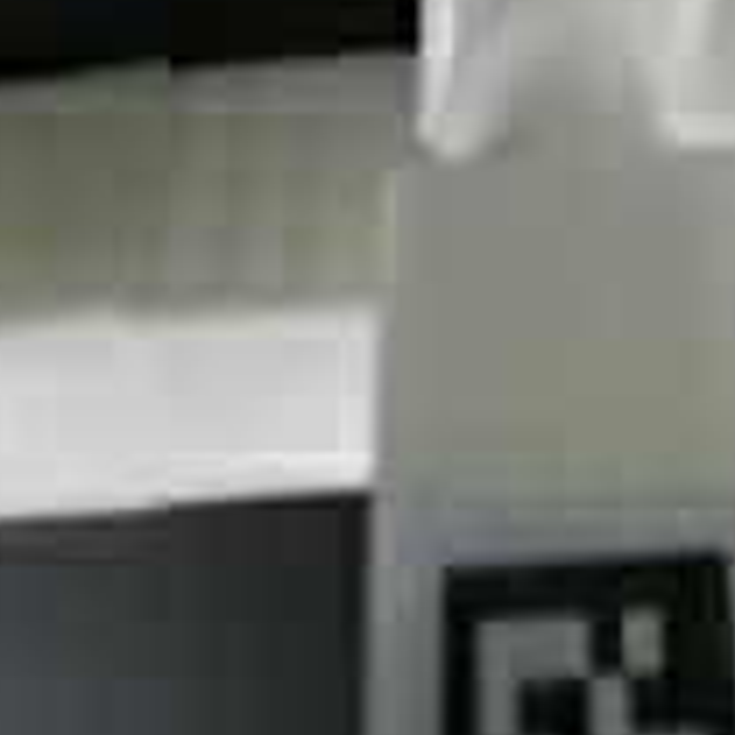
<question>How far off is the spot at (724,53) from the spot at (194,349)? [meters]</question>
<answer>Approx. 0.074 meters.</answer>
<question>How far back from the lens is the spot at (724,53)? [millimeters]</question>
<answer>Approx. 146 millimeters.</answer>
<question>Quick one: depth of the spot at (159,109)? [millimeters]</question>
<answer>Approx. 167 millimeters.</answer>
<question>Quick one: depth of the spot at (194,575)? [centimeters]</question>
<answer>Approx. 22.3 centimeters.</answer>
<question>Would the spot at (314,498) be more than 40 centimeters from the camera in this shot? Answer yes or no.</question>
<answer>No.</answer>
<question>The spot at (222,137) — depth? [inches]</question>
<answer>Approx. 6.4 inches.</answer>
